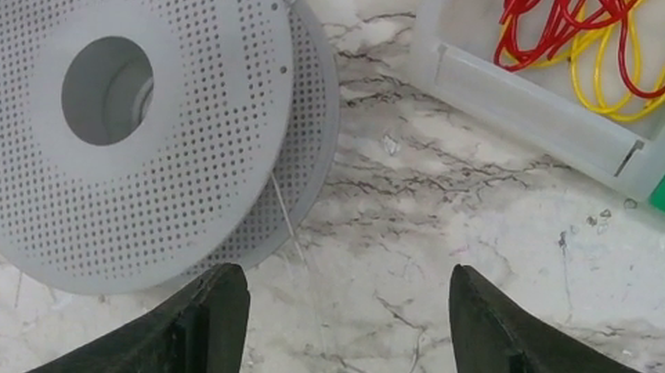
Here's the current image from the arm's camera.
Looking at the image, are the gripper's fingertips to the left or to the right of the white bin at (625,154)? -> Left
Does 0.07 m of forward motion undershoot the white bin at (625,154), in terms of where the gripper's fingertips end up? -> Yes
